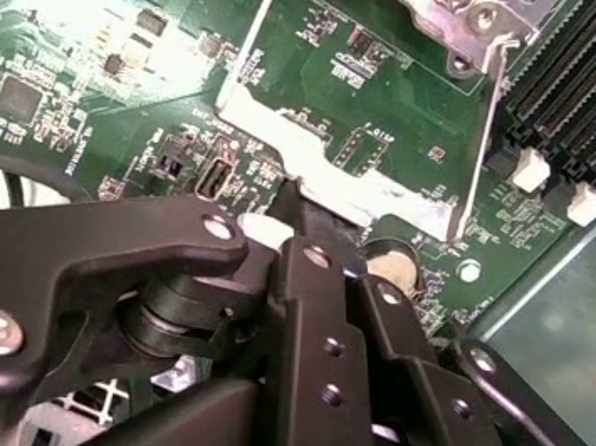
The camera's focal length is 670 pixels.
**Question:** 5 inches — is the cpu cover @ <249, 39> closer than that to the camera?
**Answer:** No.

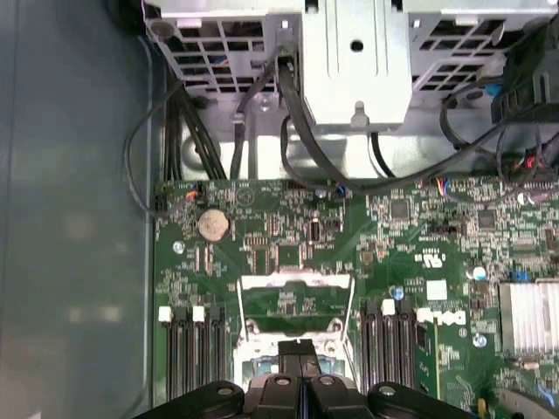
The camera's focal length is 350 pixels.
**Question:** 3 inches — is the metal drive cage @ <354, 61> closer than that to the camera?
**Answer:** No.

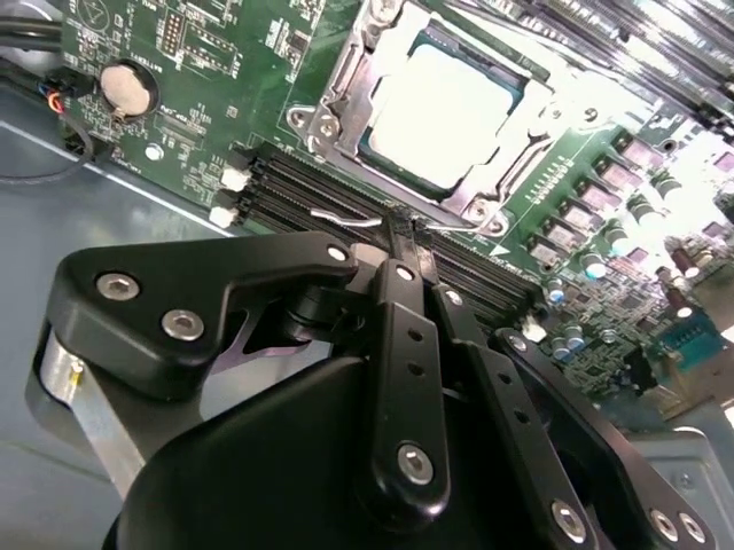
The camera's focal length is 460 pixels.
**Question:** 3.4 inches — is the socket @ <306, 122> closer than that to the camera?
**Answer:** No.

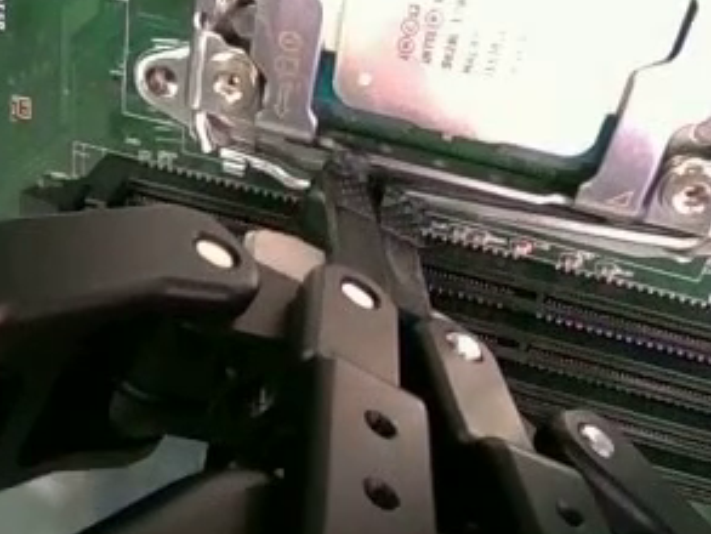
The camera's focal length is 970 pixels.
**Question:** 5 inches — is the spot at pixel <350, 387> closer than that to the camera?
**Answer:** Yes.

